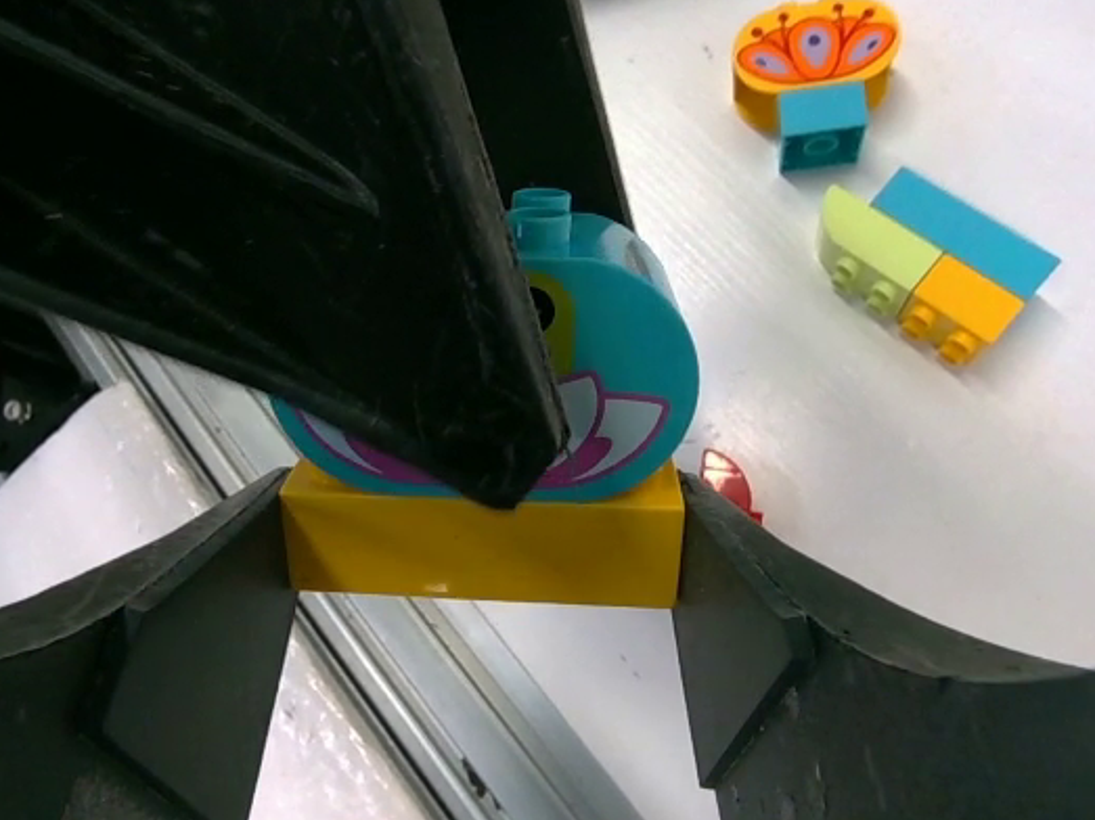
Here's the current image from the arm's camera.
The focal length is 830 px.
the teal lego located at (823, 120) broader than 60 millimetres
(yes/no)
no
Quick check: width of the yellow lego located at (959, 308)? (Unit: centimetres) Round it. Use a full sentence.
The width across the yellow lego located at (959, 308) works out to 3 centimetres.
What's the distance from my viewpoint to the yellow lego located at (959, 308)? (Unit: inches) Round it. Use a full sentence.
From where the picture was taken, the yellow lego located at (959, 308) is about 11 inches away.
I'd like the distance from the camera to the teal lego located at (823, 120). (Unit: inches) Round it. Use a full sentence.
In camera coordinates, the teal lego located at (823, 120) has a depth of 12 inches.
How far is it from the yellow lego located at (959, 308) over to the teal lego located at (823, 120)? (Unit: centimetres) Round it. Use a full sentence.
The straight-line distance between the yellow lego located at (959, 308) and the teal lego located at (823, 120) is 9 centimetres.
